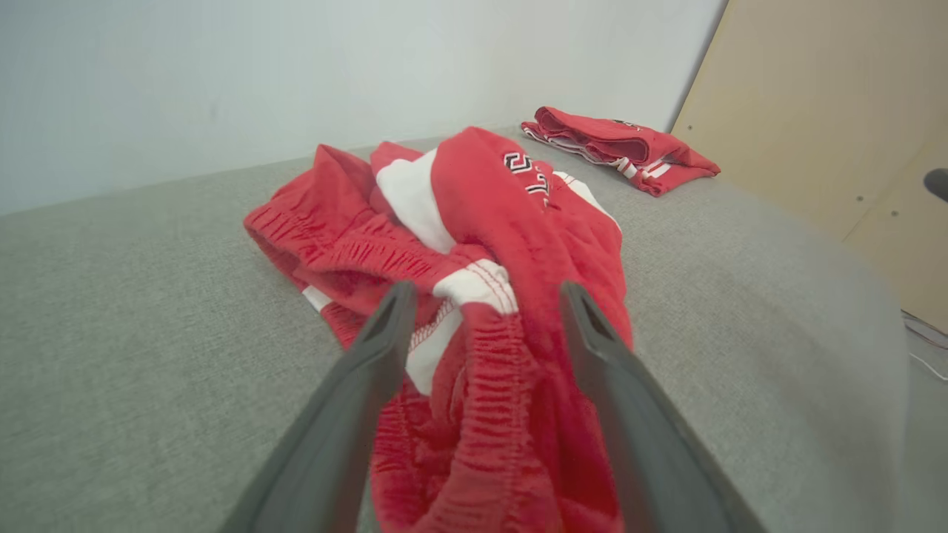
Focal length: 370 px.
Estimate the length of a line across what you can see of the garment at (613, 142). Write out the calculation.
Real size ~ 19.6 cm
Edges: (540, 107), (692, 179)
Size in pixels = sqrt((692 - 540)**2 + (179 - 107)**2) = 168 px
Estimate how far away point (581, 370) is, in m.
0.09
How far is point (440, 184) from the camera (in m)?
0.14
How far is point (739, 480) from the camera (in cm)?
15.9
